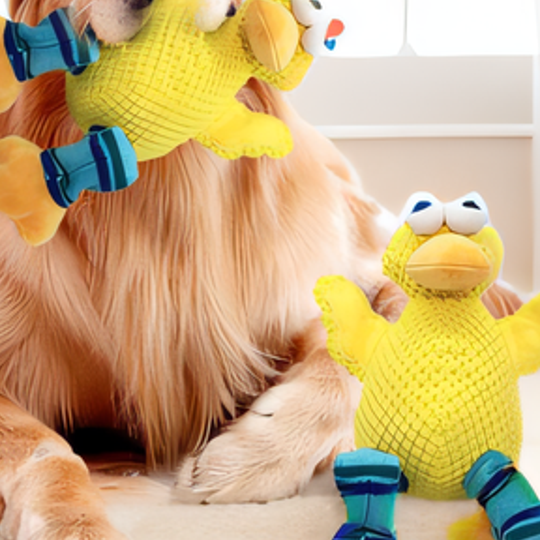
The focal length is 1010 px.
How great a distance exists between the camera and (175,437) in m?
1.03

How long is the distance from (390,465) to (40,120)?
1.59 ft

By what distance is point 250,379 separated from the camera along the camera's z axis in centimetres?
103

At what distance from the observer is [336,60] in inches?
93.5

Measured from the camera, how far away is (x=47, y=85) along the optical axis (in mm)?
962

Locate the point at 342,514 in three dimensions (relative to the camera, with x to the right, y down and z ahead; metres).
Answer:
(0.06, 0.21, 0.89)

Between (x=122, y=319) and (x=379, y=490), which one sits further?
(x=122, y=319)

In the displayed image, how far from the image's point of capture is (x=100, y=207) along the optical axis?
97cm

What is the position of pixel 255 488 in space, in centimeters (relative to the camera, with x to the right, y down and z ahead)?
(-1, 20, 93)

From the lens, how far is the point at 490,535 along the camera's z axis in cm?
80

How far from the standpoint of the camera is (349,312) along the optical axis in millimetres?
893

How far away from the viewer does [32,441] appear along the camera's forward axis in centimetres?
91

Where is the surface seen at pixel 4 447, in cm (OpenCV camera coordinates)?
(-24, 16, 91)

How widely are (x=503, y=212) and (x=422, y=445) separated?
5.14 ft

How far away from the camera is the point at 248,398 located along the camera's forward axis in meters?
1.05

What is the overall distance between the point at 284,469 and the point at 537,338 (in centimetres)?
26

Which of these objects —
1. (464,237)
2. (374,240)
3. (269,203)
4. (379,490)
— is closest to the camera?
(379,490)

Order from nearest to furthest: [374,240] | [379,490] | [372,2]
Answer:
[379,490] < [374,240] < [372,2]

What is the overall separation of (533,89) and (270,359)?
4.63 ft

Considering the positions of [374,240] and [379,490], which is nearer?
[379,490]

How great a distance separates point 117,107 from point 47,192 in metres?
0.09

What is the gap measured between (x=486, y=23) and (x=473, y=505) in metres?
1.76
